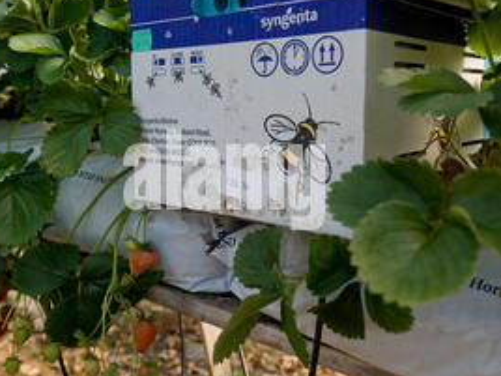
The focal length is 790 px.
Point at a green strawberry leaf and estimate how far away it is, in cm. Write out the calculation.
Location: (412, 253)
Endpoints: (350, 245), (475, 262)
Size in pixels = sqrt((475 - 350)**2 + (262 - 245)**2) = 126 px
True size ~ 9.1 cm
Distance from the camera = focal length * true size / size in pixels = 790 * 9.1 / 126 = 57.1 cm
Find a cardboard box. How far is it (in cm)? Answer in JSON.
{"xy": [285, 58], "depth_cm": 76.5}
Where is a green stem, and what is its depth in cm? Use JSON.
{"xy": [481, 27], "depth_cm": 75.7}
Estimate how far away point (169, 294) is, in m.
1.020
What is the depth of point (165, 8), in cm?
88.3
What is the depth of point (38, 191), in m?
0.965
